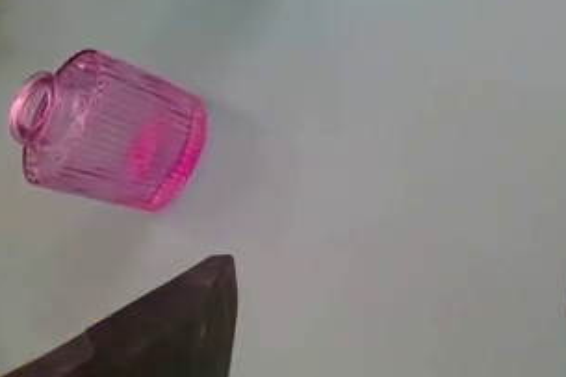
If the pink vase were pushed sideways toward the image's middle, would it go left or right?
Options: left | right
right

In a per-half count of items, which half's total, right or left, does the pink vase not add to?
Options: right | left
right

